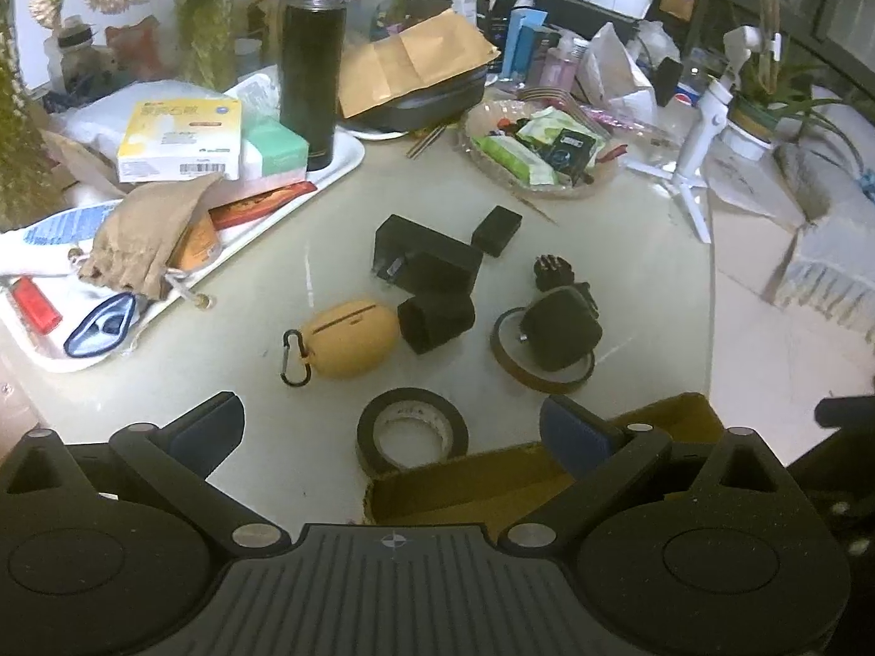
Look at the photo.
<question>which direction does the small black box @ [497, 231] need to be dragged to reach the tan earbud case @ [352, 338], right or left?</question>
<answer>left</answer>
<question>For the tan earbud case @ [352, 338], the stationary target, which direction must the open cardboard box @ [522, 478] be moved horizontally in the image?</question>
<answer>left</answer>
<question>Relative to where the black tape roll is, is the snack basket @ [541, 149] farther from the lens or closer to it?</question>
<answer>farther</answer>
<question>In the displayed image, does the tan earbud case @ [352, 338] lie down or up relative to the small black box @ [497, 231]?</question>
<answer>down</answer>
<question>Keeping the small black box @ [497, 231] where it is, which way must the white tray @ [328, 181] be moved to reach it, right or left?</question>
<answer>right</answer>
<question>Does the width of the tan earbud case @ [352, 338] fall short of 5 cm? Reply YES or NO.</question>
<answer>NO</answer>
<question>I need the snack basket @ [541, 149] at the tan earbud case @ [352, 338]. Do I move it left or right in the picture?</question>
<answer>left</answer>
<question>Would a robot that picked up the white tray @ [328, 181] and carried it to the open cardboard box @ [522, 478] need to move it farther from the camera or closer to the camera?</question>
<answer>closer</answer>
